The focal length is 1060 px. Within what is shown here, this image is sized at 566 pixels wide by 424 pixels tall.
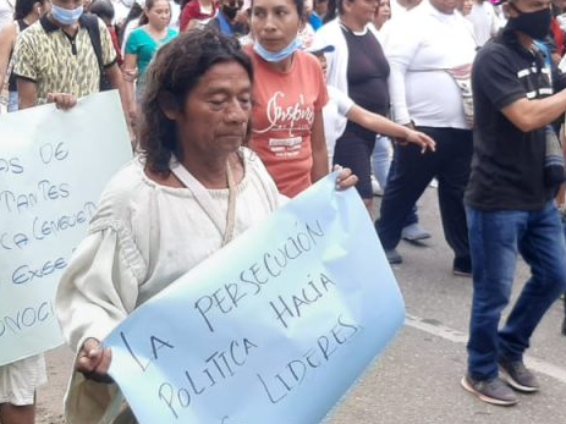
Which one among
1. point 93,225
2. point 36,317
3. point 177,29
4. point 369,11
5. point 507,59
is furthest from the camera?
point 177,29

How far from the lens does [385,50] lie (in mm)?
6707

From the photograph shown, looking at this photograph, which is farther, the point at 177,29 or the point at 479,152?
the point at 177,29

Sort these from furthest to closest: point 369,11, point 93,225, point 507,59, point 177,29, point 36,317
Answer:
point 177,29 → point 369,11 → point 507,59 → point 36,317 → point 93,225

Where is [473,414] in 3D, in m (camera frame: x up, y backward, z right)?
(-0.86, -4.45, 0.81)

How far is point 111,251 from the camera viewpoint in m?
2.47

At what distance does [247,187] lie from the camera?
105 inches

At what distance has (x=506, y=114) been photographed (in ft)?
14.2

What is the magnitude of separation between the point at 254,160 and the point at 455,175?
12.6 feet

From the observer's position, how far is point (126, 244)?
248 cm

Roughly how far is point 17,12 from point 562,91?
4.48 meters

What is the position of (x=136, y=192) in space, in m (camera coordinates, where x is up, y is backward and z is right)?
(0.05, -2.50, -0.34)

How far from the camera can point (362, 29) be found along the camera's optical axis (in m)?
6.81

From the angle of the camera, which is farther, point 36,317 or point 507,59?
point 507,59

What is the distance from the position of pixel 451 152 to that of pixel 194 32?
4042 millimetres

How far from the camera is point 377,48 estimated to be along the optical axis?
682 cm

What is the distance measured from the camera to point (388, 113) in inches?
269

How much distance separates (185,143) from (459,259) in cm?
431

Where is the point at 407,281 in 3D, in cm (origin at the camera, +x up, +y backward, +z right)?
(-43, -652, 77)

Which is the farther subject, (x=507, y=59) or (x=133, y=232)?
(x=507, y=59)

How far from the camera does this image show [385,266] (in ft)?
9.01

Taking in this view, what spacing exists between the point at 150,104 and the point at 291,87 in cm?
179

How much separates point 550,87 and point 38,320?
232cm
